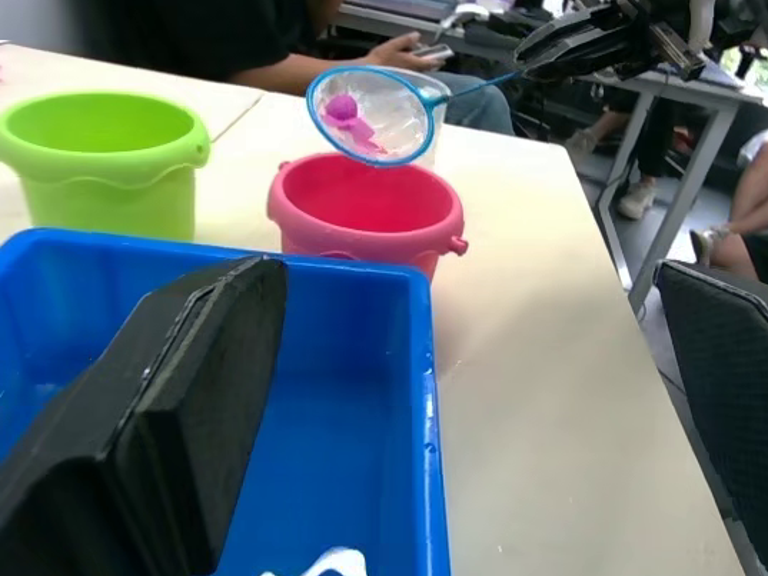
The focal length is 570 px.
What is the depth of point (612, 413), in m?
0.342
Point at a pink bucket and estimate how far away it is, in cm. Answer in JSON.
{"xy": [335, 206], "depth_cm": 36.7}
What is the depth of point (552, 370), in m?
0.365
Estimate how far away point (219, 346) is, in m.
0.068
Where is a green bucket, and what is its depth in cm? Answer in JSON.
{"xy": [103, 160], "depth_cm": 30.7}
